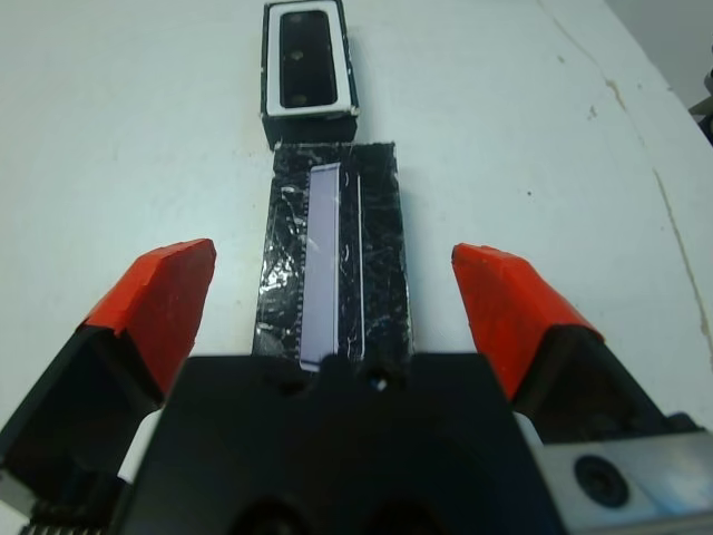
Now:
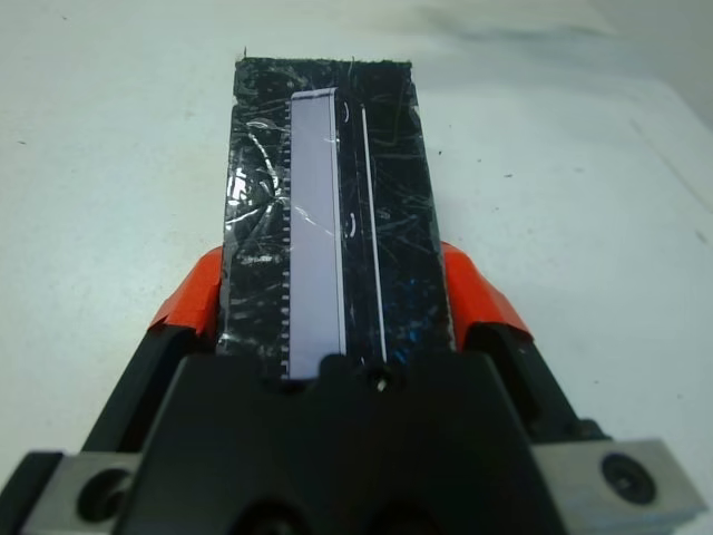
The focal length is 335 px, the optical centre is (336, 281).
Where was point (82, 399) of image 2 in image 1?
[191, 130]
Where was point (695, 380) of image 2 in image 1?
[501, 126]
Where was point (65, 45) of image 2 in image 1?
out of view
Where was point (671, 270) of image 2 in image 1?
[511, 81]
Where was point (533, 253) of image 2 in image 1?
[422, 75]
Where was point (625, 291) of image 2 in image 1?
[473, 90]
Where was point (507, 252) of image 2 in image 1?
[407, 75]
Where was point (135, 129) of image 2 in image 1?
[207, 29]
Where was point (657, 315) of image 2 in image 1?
[489, 100]
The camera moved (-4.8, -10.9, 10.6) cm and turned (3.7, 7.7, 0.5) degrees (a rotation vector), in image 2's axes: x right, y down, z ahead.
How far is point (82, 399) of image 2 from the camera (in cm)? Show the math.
In image 1: (191, 130)
Lens distortion: small
Corrected for the turn = (191, 130) rotated by (-3.7, -7.7, -0.5) degrees = (138, 147)
Disparity in y = 147 - 399 = -252 px
Pixels from centre = 147 - 281 = -134 px
Depth = (focal length * move down - pixels from centre * move ahead) / disparity = (335 * (-10.9) - (-134) * 10.6) / (-252) = (-3651.5 - (-1420.4)) / (-252) = -2231.1 / (-252) = 8.9 cm
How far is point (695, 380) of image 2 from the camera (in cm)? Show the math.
In image 1: (501, 126)
Lens distortion: too large to triangulate
Depth: about 10.4 cm
